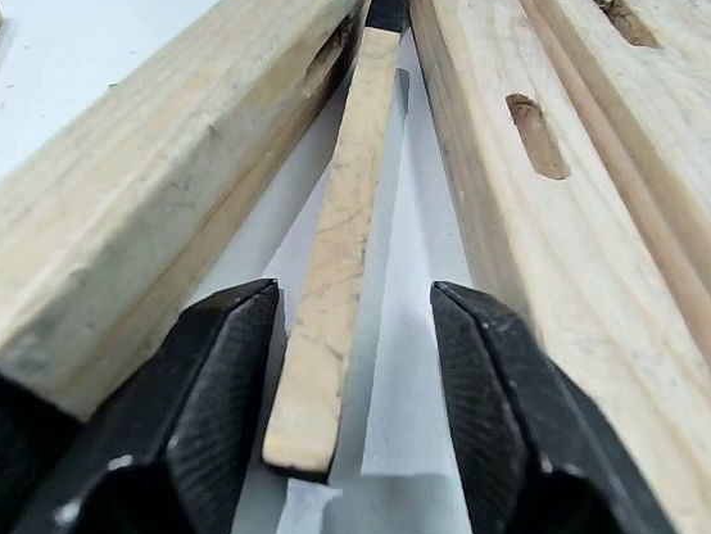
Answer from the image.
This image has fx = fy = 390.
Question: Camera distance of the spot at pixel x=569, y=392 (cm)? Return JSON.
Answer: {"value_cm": 6.0}

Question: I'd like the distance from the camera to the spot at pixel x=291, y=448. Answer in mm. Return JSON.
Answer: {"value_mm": 66}

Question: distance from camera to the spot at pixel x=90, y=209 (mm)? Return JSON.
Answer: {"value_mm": 67}

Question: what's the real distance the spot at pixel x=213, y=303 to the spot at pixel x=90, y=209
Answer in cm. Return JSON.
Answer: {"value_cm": 2.6}

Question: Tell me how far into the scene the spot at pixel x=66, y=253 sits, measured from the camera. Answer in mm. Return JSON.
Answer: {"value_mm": 64}

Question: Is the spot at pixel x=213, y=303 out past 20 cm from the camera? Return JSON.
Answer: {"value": false}

